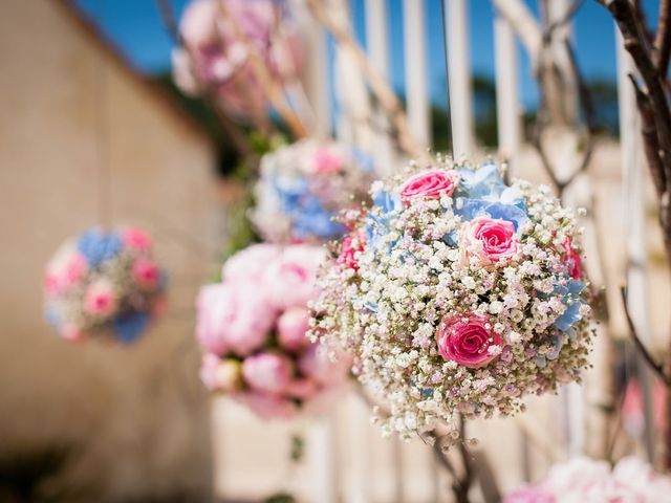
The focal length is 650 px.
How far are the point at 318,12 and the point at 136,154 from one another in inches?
45.2

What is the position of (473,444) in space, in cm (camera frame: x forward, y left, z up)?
(59, -13, -18)

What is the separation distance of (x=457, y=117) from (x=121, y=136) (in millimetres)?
1204

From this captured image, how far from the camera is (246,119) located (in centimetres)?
190

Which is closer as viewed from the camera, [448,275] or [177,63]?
[448,275]

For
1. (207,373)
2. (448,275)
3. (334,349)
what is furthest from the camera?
(207,373)

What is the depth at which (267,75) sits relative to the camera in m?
1.50

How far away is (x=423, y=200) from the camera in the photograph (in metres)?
0.60

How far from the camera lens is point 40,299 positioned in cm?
194

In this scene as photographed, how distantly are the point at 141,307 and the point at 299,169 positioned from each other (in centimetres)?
54

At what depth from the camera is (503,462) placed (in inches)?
107

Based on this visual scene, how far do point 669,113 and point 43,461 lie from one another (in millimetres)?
1820

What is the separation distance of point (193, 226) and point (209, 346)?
152cm

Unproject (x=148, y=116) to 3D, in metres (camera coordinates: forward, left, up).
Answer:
(2.28, 0.66, 0.47)

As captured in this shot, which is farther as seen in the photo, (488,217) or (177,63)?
(177,63)

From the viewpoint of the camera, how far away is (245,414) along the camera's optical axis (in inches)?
165

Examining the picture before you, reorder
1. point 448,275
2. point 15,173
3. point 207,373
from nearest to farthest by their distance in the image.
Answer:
1. point 448,275
2. point 207,373
3. point 15,173

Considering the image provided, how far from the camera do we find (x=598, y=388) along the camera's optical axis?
44.9 inches

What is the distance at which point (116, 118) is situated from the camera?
7.13 ft

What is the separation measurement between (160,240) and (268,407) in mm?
1411

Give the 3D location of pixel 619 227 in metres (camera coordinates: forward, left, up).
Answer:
(1.92, -0.84, 0.07)

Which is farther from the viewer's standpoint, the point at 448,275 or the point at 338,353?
the point at 338,353

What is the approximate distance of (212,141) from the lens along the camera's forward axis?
253 cm
